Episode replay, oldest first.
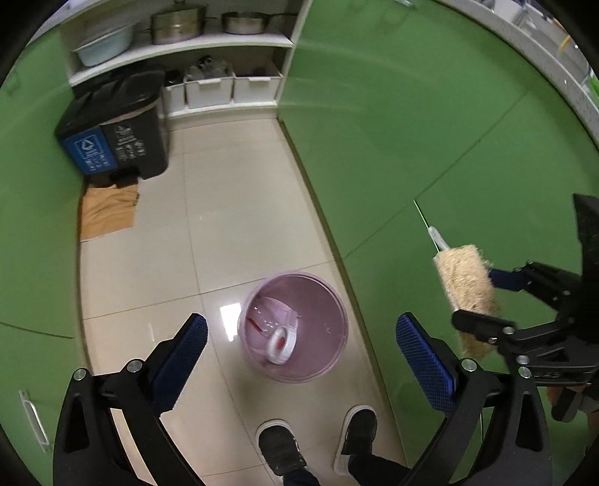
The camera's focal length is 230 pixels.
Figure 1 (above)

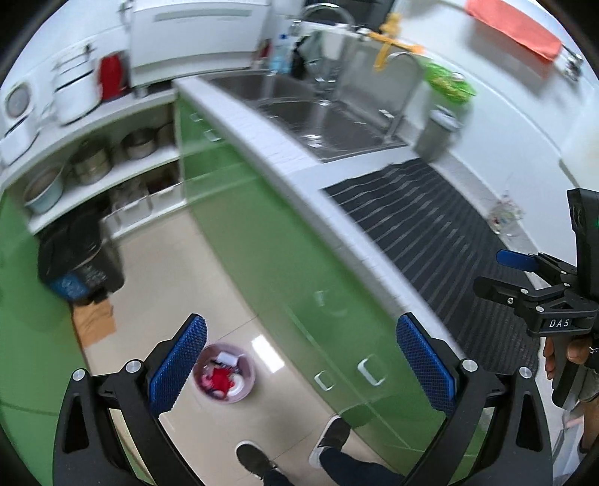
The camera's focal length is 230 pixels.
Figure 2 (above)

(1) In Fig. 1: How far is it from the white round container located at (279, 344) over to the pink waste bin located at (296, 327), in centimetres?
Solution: 6.6 centimetres
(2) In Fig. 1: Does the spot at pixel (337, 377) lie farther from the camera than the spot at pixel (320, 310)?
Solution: Yes
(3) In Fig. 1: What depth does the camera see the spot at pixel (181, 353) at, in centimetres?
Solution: 7.9 centimetres
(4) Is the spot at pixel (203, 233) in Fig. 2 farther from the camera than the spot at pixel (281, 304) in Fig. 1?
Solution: Yes
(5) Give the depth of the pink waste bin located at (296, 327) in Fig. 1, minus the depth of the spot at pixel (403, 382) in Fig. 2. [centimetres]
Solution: 21.5 centimetres
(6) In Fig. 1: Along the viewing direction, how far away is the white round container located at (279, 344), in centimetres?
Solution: 52.8 centimetres
